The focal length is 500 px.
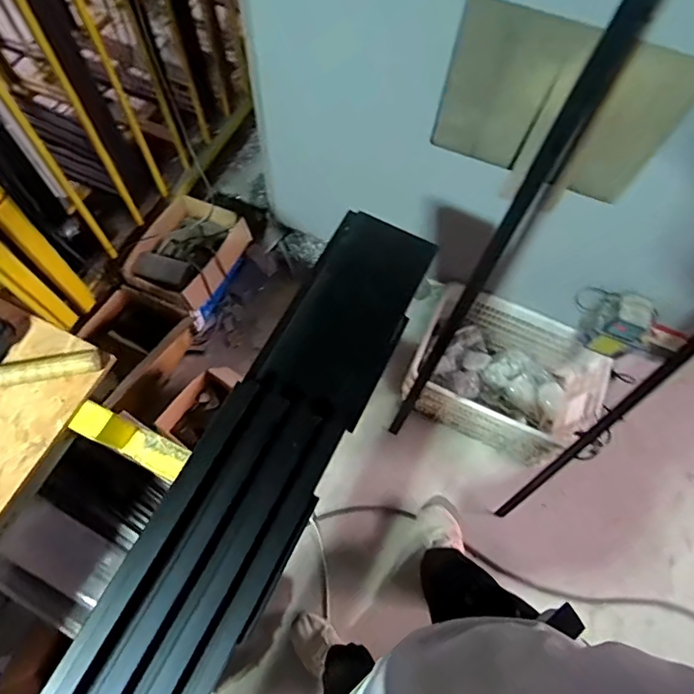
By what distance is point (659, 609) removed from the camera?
148.6cm

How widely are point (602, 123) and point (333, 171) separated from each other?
0.581 meters

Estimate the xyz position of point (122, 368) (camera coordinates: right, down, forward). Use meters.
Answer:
(-0.673, 0.066, 1.504)

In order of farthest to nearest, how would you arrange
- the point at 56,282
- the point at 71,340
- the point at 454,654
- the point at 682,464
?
the point at 682,464, the point at 56,282, the point at 71,340, the point at 454,654

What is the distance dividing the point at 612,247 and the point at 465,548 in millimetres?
911

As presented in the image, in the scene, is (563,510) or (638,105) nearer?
(638,105)

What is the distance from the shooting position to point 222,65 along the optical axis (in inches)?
68.51

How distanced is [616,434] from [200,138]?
173.9 cm

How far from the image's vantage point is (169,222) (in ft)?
5.407

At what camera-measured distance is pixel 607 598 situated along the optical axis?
1505mm

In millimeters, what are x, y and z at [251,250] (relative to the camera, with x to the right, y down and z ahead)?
(-338, -341, 1770)

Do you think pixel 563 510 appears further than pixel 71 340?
Yes

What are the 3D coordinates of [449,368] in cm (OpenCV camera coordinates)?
(32.6, 6.7, 159.3)

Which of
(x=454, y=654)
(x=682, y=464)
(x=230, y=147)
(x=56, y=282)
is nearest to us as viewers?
(x=454, y=654)

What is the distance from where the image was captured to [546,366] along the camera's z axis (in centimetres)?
167.2

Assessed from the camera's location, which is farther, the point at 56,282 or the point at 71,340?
the point at 56,282

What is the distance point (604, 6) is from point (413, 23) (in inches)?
12.98

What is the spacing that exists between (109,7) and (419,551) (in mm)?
2412

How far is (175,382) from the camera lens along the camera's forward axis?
1.692 metres

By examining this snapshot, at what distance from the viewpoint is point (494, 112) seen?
102.0 centimetres

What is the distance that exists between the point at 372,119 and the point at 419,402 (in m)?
0.825

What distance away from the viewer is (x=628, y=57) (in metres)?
0.800

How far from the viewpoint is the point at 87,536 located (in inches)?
39.19
